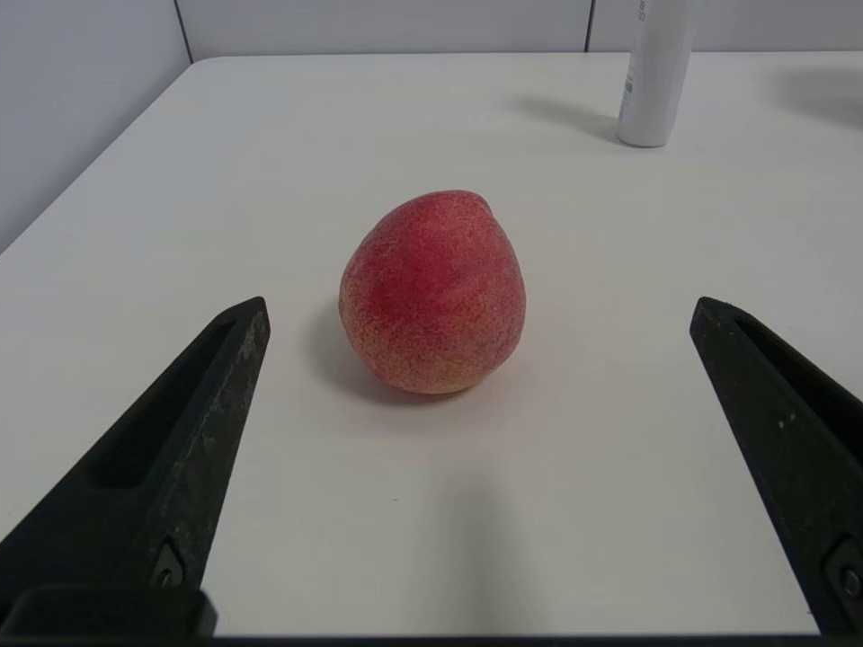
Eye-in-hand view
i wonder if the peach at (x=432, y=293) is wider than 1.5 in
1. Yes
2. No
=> 1
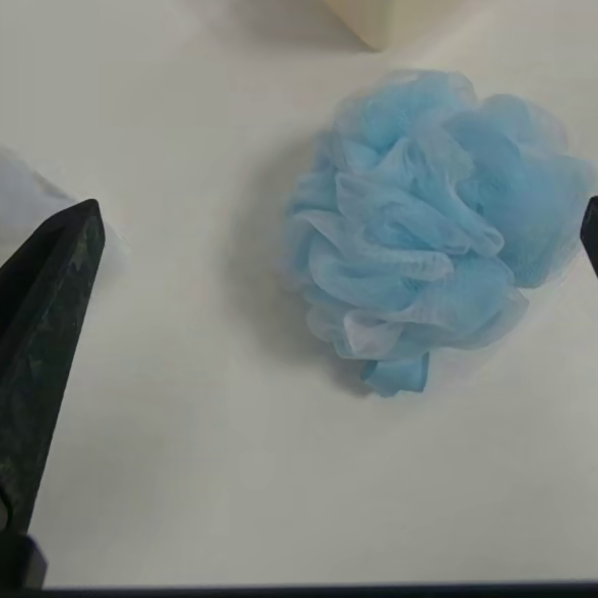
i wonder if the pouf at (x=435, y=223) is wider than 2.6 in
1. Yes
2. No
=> 1
